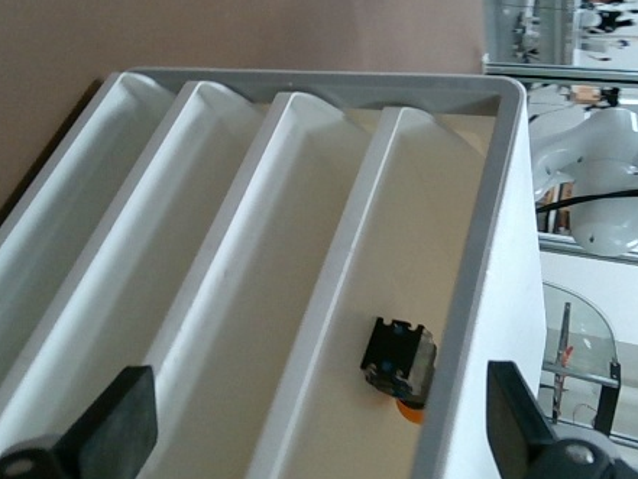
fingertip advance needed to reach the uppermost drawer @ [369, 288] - 5.3 in
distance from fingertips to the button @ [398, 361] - 6.0 in
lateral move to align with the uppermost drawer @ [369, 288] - 0.6 in to the right
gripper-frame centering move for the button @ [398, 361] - 1.2 in to the right, 2.3 in down
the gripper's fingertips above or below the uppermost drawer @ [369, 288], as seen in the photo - below
